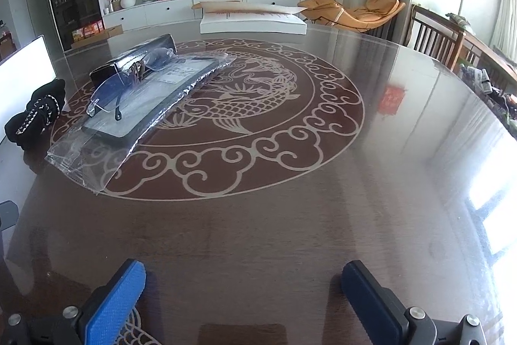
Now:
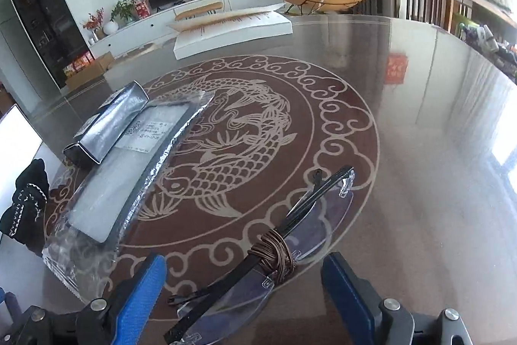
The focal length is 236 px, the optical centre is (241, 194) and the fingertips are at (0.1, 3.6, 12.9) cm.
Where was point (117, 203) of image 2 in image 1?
[142, 112]
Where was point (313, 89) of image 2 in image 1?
[316, 73]
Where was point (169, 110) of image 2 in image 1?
[195, 61]
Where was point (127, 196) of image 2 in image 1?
[152, 107]
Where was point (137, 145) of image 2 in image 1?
[165, 78]
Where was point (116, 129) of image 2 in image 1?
[145, 65]
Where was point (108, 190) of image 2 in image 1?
[134, 103]
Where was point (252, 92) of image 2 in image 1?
[266, 64]
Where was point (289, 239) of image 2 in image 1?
[289, 154]
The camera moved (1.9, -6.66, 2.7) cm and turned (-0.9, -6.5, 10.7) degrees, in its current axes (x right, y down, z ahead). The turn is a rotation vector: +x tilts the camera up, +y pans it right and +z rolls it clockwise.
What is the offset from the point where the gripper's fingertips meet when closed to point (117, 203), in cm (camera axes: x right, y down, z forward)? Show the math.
Match in image 1: (142, 112)
Lens distortion: too large to triangulate
Estimated depth ~ 16.6 cm
Right of the camera ~ -9.7 cm
Down from the camera ~ 0.7 cm
From the fingertips = (right, down, depth) - fingertips = (-9.7, 0.7, 16.6) - (0.1, 3.6, 12.9) = (-9.8, -2.9, 3.7) cm
If I closed now, would that point be between the fingertips? no
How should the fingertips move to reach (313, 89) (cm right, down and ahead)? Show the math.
Match in image 1: (316, 73)
Lens distortion: too large to triangulate
Estimated depth ~ 21.7 cm
Right of the camera ~ 7.4 cm
Down from the camera ~ -10.8 cm
From the fingertips = (right, down, depth) - fingertips = (7.4, -10.8, 21.7) - (0.1, 3.6, 12.9) = (7.3, -14.4, 8.8) cm
If I closed now, would that point be between the fingertips? no
